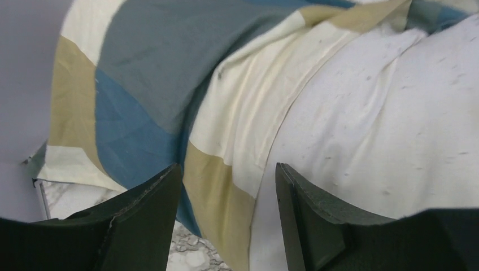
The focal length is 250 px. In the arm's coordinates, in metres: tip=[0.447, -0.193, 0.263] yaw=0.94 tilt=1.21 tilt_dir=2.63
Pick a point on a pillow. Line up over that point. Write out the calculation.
Pillow: pixel (384, 125)
Spot straight below the gripper: (249, 179)
Offset right in the picture ≈ 0.095 m
Offset up in the picture ≈ 0.026 m
Picture right, in the arm's axes = (cos(yaw), sin(yaw)) = (cos(0.94), sin(0.94)) = (0.590, 0.808)
Picture up, in the arm's axes = (-sin(yaw), cos(yaw)) = (-0.808, 0.590)
Move = offset right · picture right + offset up · picture up = 0.095 · (0.590, 0.808) + 0.026 · (-0.808, 0.590) = (0.035, 0.092) m
Goal = tip + move = (0.447, -0.193) + (0.035, 0.092) = (0.482, -0.101) m
Distance to move = √(0.035² + 0.092²) = 0.098 m
Lined up to begin with (within 0.02 m)? 0.098 ≥ 0.02, so no
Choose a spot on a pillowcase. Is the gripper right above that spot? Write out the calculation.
Pillowcase: pixel (141, 101)
Spot straight below the gripper: (249, 179)
Offset right in the picture ≈ -0.102 m
Offset up in the picture ≈ 0.077 m
Picture right, in the arm's axes = (cos(yaw), sin(yaw)) = (cos(0.94), sin(0.94)) = (0.590, 0.808)
Picture up, in the arm's axes = (-sin(yaw), cos(yaw)) = (-0.808, 0.590)
Move = offset right · picture right + offset up · picture up = -0.102 · (0.590, 0.808) + 0.077 · (-0.808, 0.590) = (-0.122, -0.037) m
Goal = tip + move = (0.447, -0.193) + (-0.122, -0.037) = (0.325, -0.230) m
Distance to move = √((-0.122)² + (-0.037)²) = 0.127 m
Lined up (within 0.02 m)? 0.127 ≥ 0.02, so no
